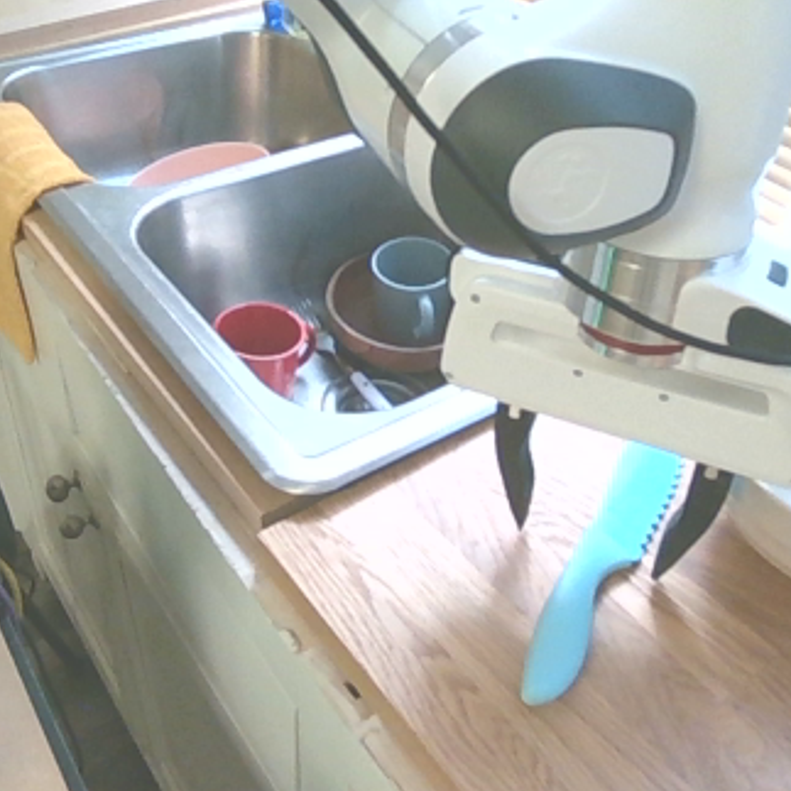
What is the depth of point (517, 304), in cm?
50.8
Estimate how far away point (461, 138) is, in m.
0.368
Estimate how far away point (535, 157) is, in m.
0.367
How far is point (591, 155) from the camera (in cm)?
37.1
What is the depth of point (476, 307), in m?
0.521
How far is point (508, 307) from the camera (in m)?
0.512
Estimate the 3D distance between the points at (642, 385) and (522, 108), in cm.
19.6
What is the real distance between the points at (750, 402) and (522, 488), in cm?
14.8
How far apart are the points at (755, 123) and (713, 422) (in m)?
0.158
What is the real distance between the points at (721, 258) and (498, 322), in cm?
12.6
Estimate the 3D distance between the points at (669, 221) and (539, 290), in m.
0.092
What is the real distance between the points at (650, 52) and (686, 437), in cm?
21.0
